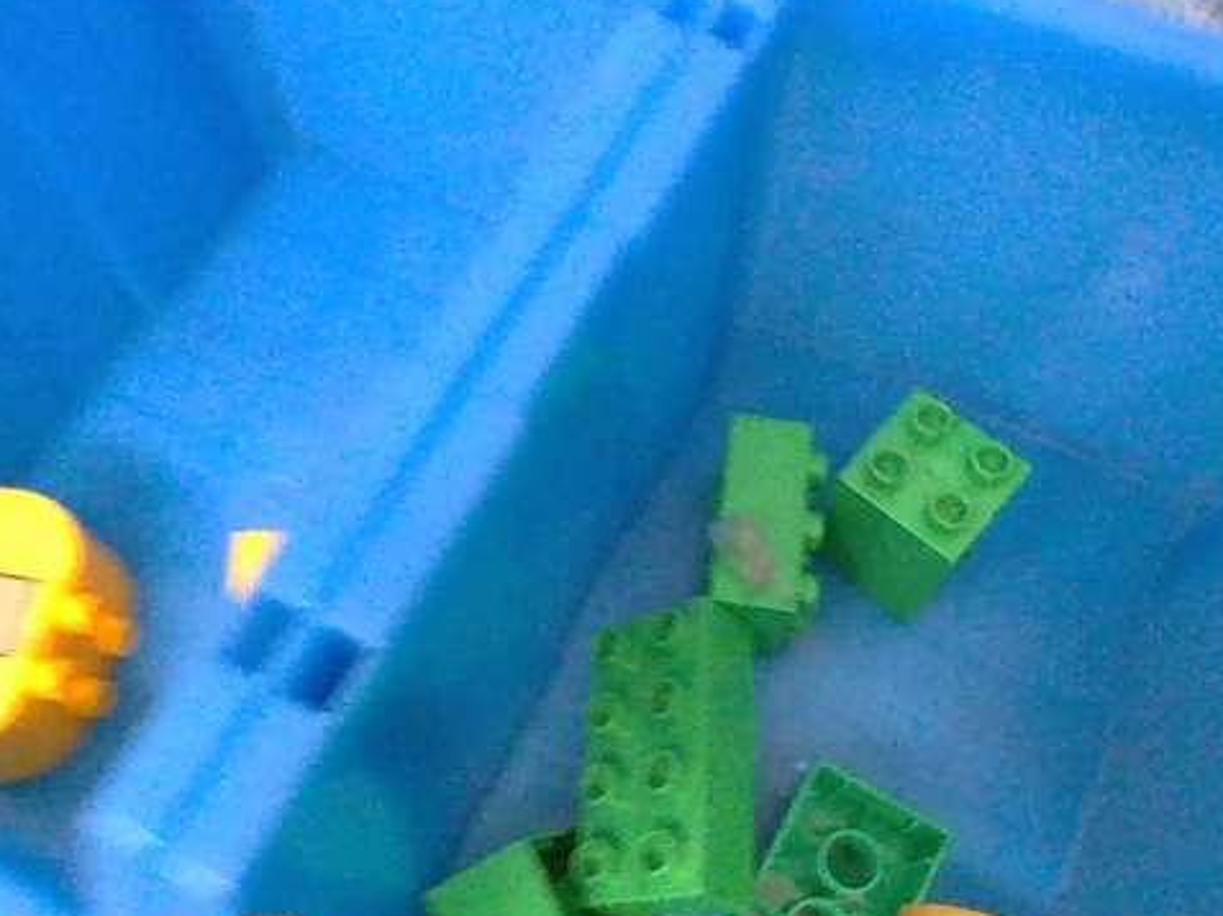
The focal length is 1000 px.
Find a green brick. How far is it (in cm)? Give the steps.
Position in the image: (667, 786)
Endpoints: (585, 758), (752, 758)
Span in pixels = 752 - 585 = 167 px
True span ≈ 3.5 cm
Distance = focal length * true span / span in pixels = 1000 * 3.5 / 167 = 21.0 cm
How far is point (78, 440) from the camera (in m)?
0.272
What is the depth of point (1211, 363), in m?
0.224
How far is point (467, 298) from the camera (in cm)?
15.6
